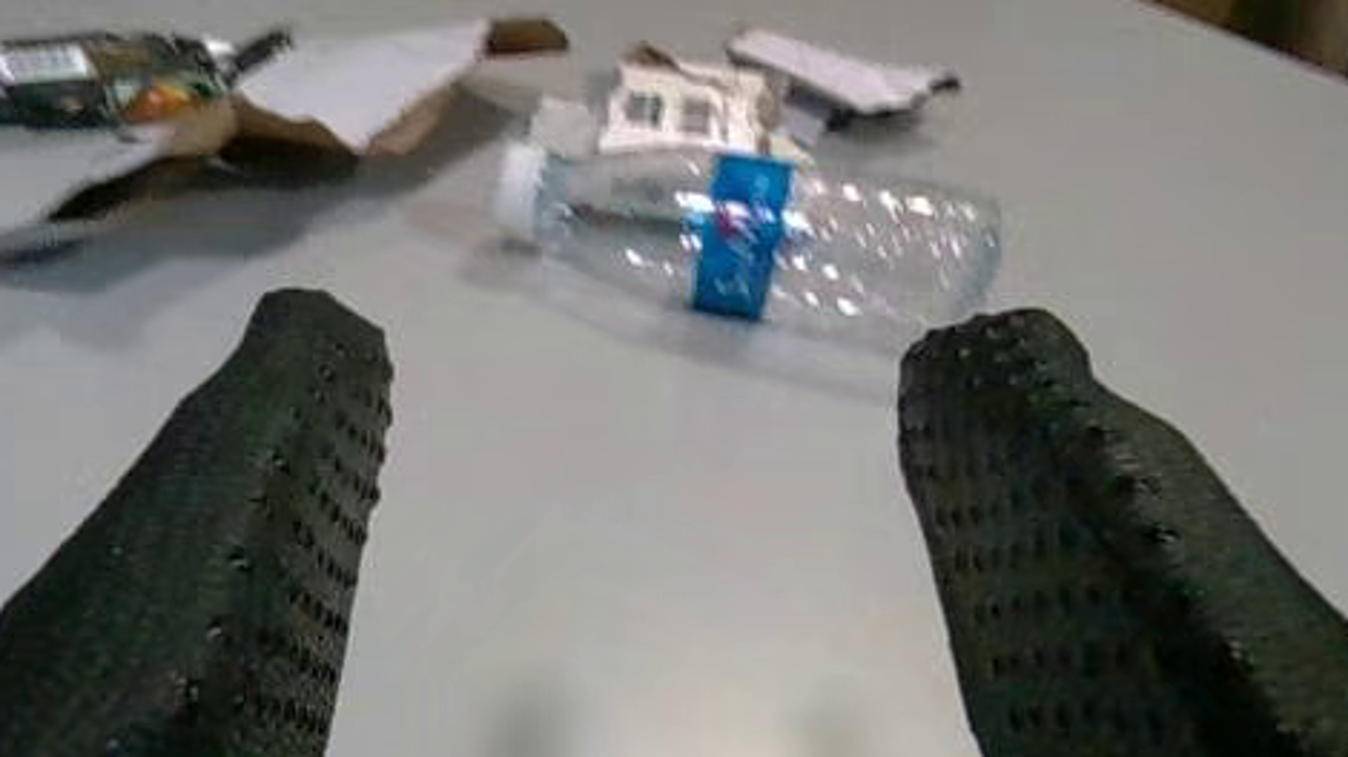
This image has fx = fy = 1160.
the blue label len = 0.05 m.
